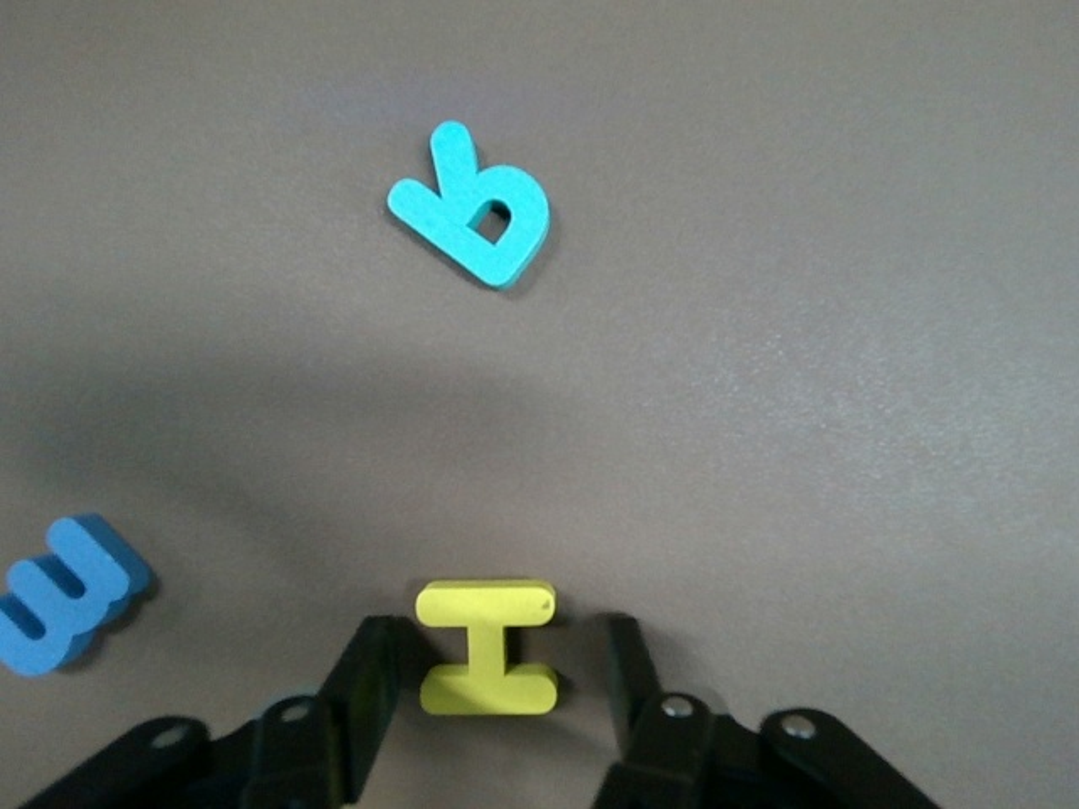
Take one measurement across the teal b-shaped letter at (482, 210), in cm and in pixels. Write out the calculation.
True size ≈ 2.9 cm
Edge pixels: (435, 176), (537, 251)
Size in the image = √((537 − 435)² + (251 − 176)²) = 127 px
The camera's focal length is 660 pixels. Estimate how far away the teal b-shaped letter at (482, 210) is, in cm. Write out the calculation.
Depth = focal length × true size / size in the image = 660 × 2.9 / 127 = 15.1 cm
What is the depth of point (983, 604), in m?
0.151
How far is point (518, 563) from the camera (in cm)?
15.6
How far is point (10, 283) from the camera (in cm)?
16.1
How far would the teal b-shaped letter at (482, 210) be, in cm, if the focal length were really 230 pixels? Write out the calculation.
Depth = focal length × true size / size in the image = 230 × 2.9 / 127 = 5.3 cm
